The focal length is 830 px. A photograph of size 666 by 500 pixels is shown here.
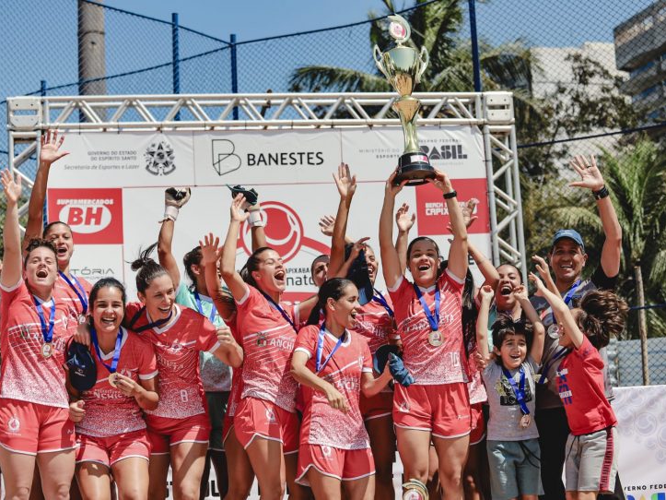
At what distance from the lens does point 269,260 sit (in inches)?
207

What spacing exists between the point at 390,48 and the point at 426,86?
12870 millimetres

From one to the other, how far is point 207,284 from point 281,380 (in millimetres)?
789

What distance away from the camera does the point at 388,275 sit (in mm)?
5208

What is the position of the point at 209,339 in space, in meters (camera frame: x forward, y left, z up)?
(4.96, 0.73, -0.53)

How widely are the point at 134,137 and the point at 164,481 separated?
426cm

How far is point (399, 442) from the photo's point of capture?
5.07 meters

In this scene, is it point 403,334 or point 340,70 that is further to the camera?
point 340,70

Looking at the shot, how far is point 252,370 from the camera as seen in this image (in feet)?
16.6

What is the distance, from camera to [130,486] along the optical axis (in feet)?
15.1

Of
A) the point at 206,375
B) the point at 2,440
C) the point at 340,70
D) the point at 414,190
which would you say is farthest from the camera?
the point at 340,70

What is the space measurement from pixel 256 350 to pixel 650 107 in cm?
1843

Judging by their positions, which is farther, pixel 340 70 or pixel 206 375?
pixel 340 70

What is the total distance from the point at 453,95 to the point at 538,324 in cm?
386

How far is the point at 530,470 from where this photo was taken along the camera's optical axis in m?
5.20

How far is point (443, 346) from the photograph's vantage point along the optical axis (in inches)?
203

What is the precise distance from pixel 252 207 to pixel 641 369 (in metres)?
8.37

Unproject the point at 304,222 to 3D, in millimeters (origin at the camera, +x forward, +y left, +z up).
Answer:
(8421, 288, 274)

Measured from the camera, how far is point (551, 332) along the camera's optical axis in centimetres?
538

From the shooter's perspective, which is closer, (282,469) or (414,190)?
(282,469)

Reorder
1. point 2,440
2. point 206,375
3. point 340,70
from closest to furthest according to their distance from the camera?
point 2,440, point 206,375, point 340,70

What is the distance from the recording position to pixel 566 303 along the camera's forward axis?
538 cm

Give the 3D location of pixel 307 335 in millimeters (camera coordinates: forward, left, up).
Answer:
(5003, 155, -511)
